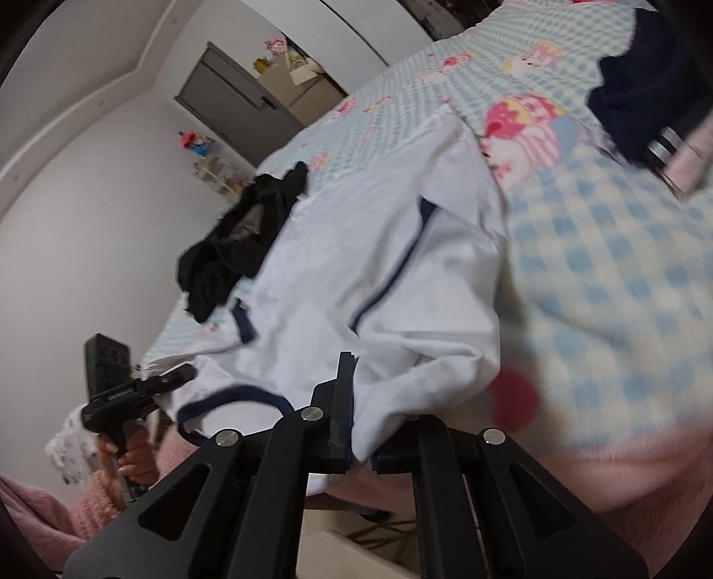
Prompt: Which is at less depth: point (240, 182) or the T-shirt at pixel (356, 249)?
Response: The T-shirt at pixel (356, 249).

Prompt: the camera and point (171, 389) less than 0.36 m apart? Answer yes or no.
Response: Yes.

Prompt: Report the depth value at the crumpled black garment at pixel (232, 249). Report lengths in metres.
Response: 0.54 m.

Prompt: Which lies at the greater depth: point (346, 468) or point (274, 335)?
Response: Point (274, 335).

